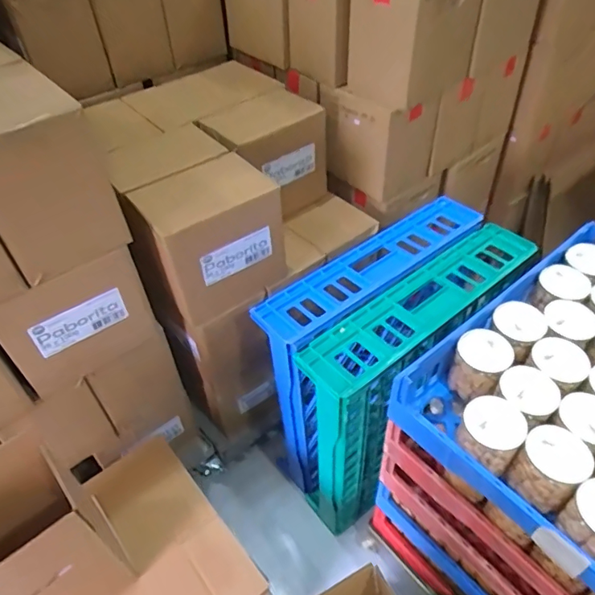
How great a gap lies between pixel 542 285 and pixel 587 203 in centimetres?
114.9

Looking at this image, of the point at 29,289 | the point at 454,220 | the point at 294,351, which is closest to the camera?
the point at 29,289

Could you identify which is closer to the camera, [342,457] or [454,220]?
[342,457]

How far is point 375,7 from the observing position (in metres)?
1.21

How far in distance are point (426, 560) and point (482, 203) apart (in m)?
1.28

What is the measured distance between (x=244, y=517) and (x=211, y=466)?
21.4cm

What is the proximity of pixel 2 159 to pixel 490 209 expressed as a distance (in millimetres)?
1717

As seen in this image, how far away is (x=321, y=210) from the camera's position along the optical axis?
1.53m

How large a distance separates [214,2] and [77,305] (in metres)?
1.25

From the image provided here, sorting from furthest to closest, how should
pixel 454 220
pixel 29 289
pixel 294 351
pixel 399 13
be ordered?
pixel 454 220
pixel 399 13
pixel 294 351
pixel 29 289

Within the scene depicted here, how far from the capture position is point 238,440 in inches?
61.57

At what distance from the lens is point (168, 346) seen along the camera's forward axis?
1.22 m

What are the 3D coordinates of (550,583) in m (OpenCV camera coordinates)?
(0.418, 0.472, 0.820)

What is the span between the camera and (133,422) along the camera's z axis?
4.169ft

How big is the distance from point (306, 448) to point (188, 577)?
1.461 ft

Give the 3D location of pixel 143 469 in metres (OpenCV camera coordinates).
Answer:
(-0.379, 0.422, 1.221)

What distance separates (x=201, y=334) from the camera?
124.0cm

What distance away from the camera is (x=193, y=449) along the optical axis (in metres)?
1.54

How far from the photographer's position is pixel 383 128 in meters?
1.32

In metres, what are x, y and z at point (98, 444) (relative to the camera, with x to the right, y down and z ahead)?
(-0.491, 0.362, 1.224)

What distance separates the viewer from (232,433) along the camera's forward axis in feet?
5.06

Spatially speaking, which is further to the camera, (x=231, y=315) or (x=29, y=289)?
(x=231, y=315)

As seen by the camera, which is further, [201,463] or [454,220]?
[201,463]
